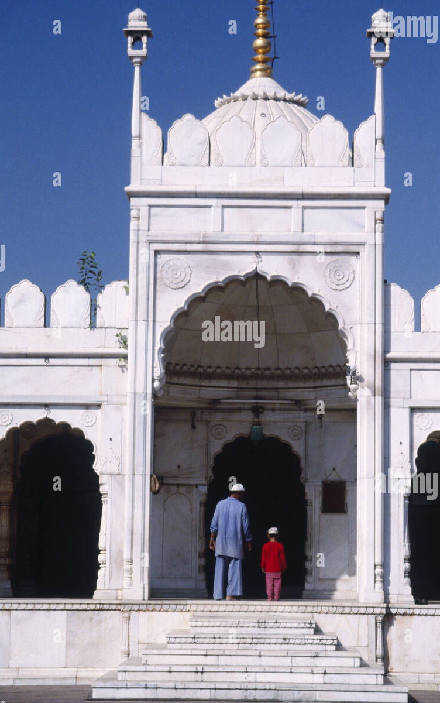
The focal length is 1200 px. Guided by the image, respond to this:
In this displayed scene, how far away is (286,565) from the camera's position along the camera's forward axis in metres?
18.3

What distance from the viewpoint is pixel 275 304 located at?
58.1ft

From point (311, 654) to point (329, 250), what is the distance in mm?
5233

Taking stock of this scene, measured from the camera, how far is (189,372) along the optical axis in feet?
57.9

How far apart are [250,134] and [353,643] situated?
684 cm

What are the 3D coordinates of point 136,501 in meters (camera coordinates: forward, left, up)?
(15.64, 1.09, -1.95)

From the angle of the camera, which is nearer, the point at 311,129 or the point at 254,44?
the point at 311,129

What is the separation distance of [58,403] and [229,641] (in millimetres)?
3929

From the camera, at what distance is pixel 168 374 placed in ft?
57.1

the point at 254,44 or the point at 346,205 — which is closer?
the point at 346,205

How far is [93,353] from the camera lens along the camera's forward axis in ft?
53.0

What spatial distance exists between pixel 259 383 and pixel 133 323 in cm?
297

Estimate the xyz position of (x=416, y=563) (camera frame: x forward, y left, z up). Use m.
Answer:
(19.86, -3.25, -3.51)

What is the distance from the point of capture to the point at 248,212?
1612 cm

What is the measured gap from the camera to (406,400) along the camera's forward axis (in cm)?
1590

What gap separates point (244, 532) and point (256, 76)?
7.39m

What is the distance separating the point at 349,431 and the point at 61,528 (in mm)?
5215

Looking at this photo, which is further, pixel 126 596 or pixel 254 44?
pixel 254 44

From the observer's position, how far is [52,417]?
16177 millimetres

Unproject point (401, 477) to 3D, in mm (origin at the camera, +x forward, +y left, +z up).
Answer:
(15761, -2381, -1661)

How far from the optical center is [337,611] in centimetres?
1535
